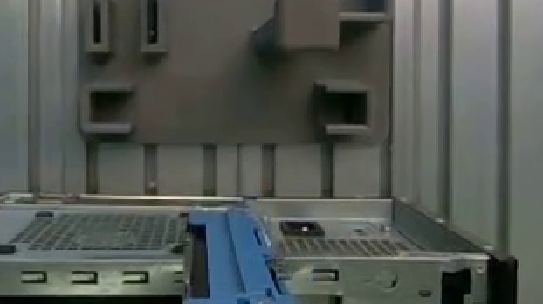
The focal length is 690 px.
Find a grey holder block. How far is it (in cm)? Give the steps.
Location: (103, 103)
Edges: (107, 84), (107, 137)
Size in the image = 137 - 84 = 53 px
True size: about 3.3 cm
Distance = focal length * true size / size in the image = 690 * 3.3 / 53 = 43.0 cm
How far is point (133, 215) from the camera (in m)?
0.388
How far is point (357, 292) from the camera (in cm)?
29.7
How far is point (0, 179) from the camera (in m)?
0.467
